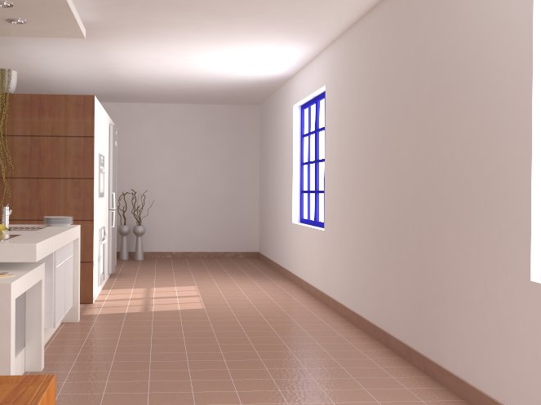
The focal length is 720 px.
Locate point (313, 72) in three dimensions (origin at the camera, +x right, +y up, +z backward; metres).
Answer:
(0.45, 1.38, -7.70)

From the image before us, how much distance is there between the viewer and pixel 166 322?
5951 millimetres

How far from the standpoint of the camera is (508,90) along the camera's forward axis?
3442mm

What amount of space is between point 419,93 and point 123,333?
278 cm

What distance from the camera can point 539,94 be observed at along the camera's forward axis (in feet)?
10.6

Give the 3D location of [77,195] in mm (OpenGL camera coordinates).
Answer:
(-1837, 62, -6803)

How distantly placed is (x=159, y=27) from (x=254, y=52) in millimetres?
1405

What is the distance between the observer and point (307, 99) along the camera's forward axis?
8.29m

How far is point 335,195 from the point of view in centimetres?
672

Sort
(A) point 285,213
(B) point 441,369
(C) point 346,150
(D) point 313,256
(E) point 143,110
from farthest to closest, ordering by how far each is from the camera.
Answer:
(E) point 143,110
(A) point 285,213
(D) point 313,256
(C) point 346,150
(B) point 441,369

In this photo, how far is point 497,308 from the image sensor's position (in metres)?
3.55

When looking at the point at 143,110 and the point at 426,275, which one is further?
the point at 143,110

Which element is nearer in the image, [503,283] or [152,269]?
[503,283]

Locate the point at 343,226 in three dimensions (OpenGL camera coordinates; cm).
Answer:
(64, -21, -642)

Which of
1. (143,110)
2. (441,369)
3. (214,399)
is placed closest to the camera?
(214,399)

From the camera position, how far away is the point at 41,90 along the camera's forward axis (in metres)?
10.1

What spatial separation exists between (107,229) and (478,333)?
574 centimetres

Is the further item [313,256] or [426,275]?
[313,256]

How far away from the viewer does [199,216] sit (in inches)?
460

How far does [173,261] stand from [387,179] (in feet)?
20.6

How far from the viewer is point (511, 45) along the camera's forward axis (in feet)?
11.2

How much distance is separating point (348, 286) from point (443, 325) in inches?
81.5

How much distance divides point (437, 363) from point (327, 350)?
0.94m
